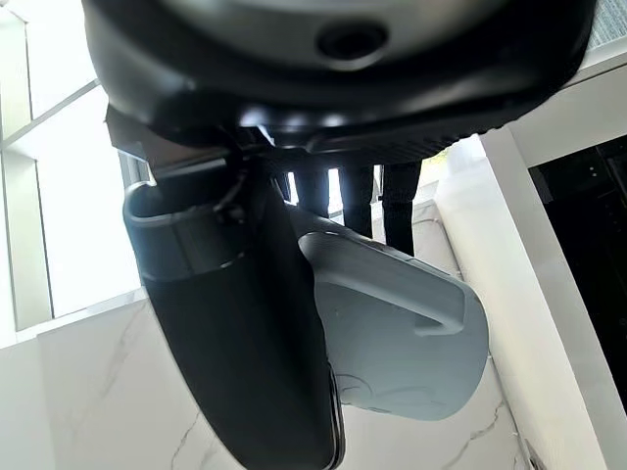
Straight-line distance, the surface at (404, 354) to the surface at (272, 388): two inches.
Straight-line distance, the surface at (297, 210) to the surface at (370, 347): two inches.
Straight-line distance, the surface at (319, 157) to the surface at (424, 268): two inches.
The z-distance from the camera to the surface at (424, 268) is four inches.
Measured from the camera, the surface at (404, 354) is four inches away.
The distance from the camera to the surface at (447, 313) is four inches.
Of the surface at (370, 347) and the surface at (272, 388), the shallower in depth is the surface at (272, 388).
